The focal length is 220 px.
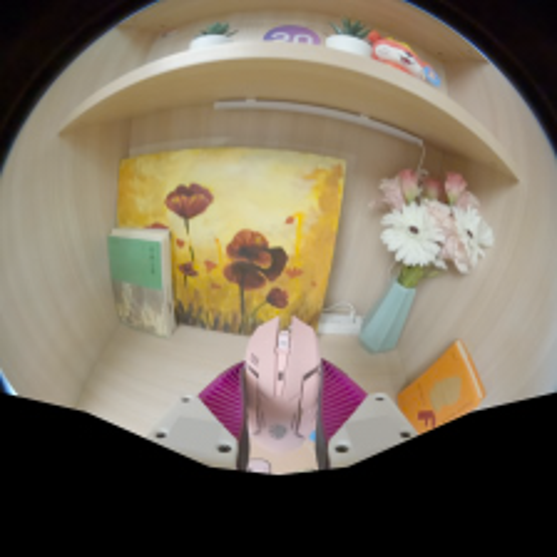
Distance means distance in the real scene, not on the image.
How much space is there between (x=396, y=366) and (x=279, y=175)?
50.2 centimetres

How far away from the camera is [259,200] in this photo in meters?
0.373

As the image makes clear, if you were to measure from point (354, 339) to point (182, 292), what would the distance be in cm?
43.3

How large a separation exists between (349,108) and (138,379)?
64.7 centimetres

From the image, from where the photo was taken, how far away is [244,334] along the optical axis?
48.8cm

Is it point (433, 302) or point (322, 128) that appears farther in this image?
point (433, 302)

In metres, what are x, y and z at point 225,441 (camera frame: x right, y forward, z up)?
(-0.021, 0.064, -0.064)

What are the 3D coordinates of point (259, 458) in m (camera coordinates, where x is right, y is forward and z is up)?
(-0.032, 0.265, -0.302)

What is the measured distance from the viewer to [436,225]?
258 mm

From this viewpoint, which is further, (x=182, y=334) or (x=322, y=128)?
(x=182, y=334)

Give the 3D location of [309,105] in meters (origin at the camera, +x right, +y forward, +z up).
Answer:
(0.053, 0.286, 0.299)

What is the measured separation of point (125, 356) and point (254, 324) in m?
0.325

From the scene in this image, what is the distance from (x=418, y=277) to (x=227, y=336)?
43.3 centimetres

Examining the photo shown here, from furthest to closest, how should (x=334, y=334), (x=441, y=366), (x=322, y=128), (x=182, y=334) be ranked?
(x=334, y=334) → (x=182, y=334) → (x=322, y=128) → (x=441, y=366)

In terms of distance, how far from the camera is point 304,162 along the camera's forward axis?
1.118ft

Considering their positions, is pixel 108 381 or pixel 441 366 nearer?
pixel 441 366

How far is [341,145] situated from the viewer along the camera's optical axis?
1.165ft

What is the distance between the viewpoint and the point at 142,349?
41.5 centimetres

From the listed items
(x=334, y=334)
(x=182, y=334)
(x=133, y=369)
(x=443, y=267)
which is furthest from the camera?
(x=334, y=334)

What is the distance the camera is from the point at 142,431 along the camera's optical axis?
25.6 cm

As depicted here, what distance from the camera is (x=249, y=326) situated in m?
0.478

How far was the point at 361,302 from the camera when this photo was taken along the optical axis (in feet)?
1.791

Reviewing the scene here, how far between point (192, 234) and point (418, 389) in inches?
21.50
